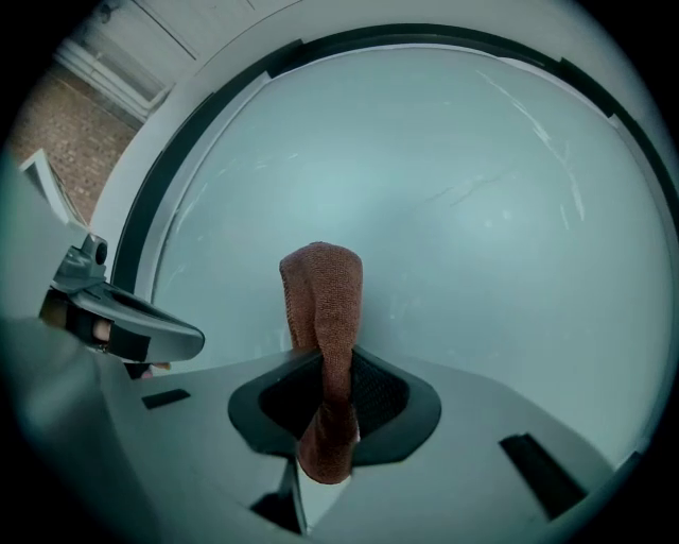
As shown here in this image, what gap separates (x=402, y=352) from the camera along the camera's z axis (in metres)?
0.111

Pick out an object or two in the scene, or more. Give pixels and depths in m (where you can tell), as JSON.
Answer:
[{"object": "cloth", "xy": [320, 288], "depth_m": 0.103}, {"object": "glass", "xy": [446, 192]}]

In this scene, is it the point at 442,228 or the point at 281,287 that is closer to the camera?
the point at 442,228

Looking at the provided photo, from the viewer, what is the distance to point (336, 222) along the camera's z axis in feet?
0.494

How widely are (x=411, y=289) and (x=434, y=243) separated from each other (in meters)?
0.043

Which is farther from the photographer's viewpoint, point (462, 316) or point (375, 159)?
point (375, 159)

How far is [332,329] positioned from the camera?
0.096m

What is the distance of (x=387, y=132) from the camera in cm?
15.9

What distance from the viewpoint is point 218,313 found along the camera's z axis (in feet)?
0.573

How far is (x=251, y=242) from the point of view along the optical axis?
180 millimetres

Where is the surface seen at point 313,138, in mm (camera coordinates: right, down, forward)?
(-39, -191, 194)

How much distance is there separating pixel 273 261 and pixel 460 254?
0.177 meters

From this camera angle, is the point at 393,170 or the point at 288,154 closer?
the point at 393,170

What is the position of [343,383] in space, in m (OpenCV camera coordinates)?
(0.002, 0.073, 0.091)

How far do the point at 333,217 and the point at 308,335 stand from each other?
4.30 inches

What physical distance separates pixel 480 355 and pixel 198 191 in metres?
0.541

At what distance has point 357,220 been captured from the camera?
145 mm

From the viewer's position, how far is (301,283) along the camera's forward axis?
11.5 cm
